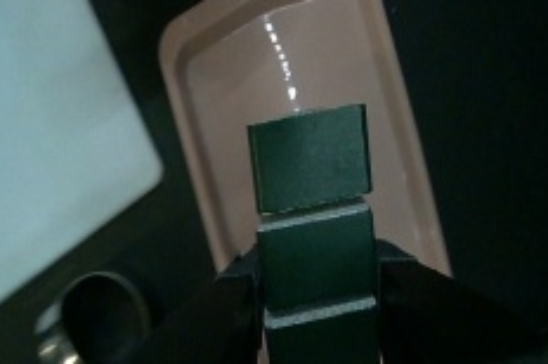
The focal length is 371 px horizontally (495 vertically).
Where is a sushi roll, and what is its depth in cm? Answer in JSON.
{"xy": [313, 167], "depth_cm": 9.7}
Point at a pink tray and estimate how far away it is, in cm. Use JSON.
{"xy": [249, 34], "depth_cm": 24.9}
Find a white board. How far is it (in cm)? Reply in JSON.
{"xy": [41, 82], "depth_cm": 23.3}
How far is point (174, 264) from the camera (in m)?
0.249
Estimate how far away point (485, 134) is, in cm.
27.4
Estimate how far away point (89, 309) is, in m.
0.242
